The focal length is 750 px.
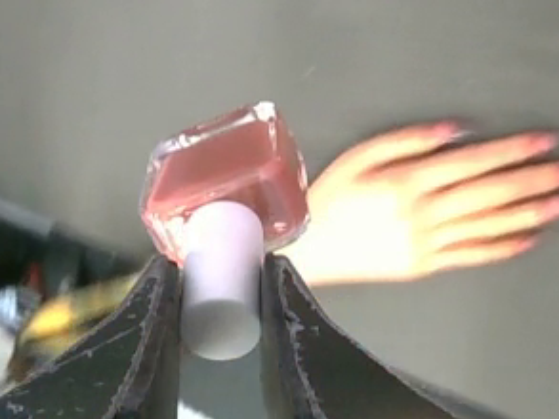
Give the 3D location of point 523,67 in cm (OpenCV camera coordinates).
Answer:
(13.2, -7.7, 40.7)

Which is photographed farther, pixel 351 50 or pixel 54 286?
pixel 54 286

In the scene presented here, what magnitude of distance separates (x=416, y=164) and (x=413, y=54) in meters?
0.066

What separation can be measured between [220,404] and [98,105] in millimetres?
266

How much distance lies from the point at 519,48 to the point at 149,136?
0.966ft

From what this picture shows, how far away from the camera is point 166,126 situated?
1.870 ft

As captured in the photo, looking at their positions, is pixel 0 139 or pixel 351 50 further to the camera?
pixel 0 139

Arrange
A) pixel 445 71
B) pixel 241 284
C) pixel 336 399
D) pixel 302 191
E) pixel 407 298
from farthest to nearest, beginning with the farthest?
pixel 407 298 → pixel 445 71 → pixel 302 191 → pixel 241 284 → pixel 336 399

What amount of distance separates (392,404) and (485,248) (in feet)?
1.223

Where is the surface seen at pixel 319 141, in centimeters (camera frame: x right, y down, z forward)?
(2.6, -4.5, 49.5)

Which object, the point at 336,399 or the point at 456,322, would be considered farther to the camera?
the point at 456,322

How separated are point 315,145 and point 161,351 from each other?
0.410 meters

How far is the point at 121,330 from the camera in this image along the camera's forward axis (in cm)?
10.2

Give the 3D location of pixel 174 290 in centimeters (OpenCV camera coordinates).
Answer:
(-1.7, 1.3, 12.4)

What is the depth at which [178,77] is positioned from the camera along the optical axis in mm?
549

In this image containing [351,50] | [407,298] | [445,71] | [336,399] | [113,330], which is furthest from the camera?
[407,298]

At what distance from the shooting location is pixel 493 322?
1.524ft

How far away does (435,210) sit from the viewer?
434mm

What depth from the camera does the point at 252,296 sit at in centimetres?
13.6

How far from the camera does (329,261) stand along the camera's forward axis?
0.471m

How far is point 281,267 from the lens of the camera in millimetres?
134

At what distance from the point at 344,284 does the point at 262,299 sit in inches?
15.52

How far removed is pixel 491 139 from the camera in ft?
1.406
